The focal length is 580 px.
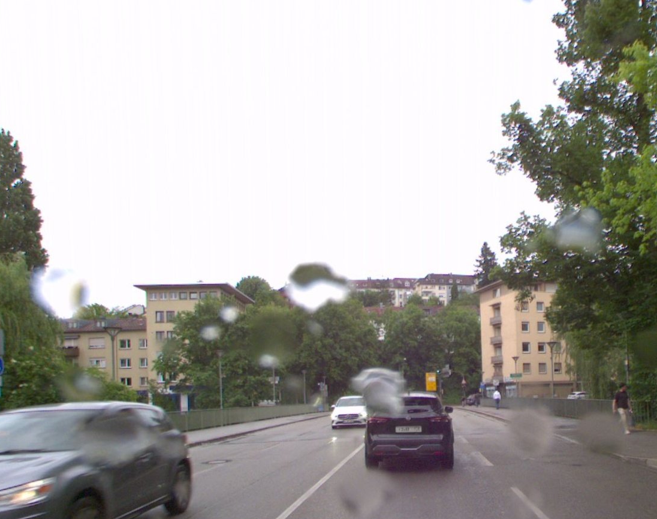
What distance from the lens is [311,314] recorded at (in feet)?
267

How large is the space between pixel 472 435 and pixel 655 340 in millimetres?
7622

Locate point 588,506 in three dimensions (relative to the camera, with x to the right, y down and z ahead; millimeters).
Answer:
(3440, 3150, 6812)

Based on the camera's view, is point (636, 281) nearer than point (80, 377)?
Yes

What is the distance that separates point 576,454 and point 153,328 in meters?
77.2

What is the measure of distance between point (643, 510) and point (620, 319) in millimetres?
16021

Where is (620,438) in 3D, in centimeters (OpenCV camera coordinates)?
(881, 519, 1586)

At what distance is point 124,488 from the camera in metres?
6.34

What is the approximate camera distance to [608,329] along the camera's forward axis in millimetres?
25616

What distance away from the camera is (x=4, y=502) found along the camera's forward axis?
538 cm

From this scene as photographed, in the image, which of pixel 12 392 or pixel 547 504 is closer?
pixel 547 504

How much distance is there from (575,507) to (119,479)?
5.57 m

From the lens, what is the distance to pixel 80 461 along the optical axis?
5753mm

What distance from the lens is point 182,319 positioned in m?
73.9

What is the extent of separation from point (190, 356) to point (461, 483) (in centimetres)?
6953

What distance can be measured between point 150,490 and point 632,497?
639 cm

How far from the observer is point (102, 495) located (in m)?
5.79

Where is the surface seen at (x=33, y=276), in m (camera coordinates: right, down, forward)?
(-11.90, 1.00, 26.39)

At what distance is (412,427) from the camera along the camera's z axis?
10.6 metres

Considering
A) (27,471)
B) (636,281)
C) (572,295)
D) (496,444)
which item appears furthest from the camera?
(572,295)

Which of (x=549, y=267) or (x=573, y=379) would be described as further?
(x=573, y=379)

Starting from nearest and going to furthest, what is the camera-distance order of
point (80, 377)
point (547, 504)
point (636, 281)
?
point (547, 504), point (636, 281), point (80, 377)

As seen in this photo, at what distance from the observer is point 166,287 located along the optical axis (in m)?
84.9
